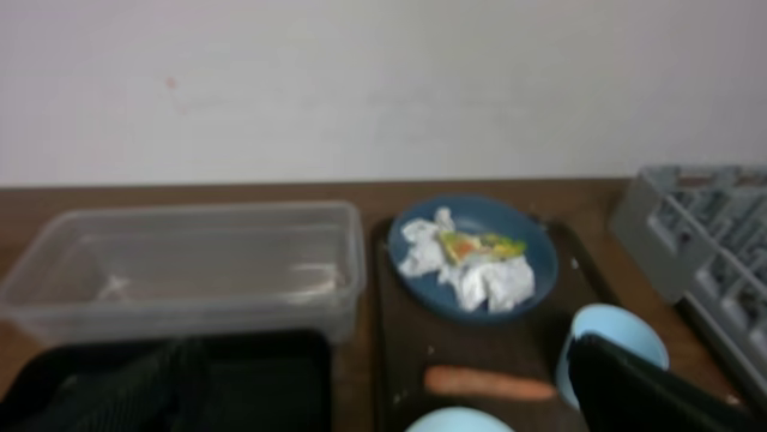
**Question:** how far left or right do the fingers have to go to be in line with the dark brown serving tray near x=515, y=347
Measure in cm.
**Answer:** right 14.3 cm

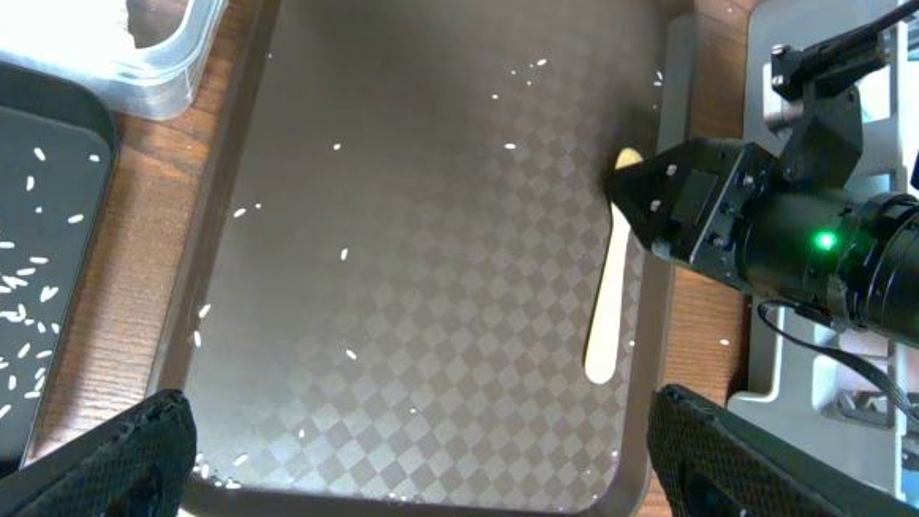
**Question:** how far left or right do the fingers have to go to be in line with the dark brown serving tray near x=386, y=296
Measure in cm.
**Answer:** left 1.6 cm

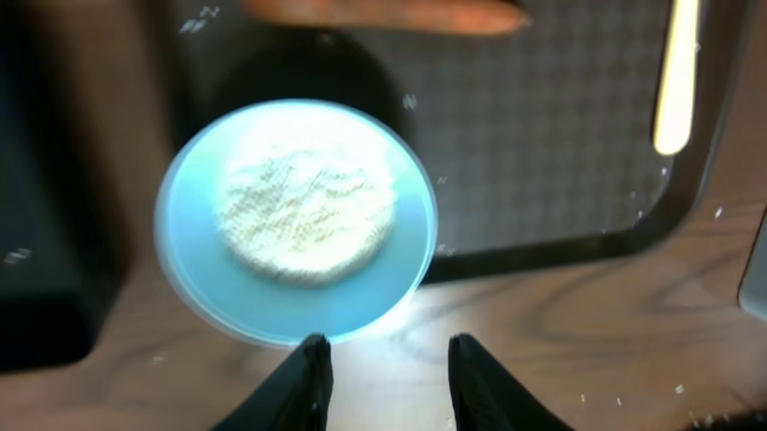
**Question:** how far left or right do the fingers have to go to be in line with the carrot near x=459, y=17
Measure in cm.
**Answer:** right 3.5 cm

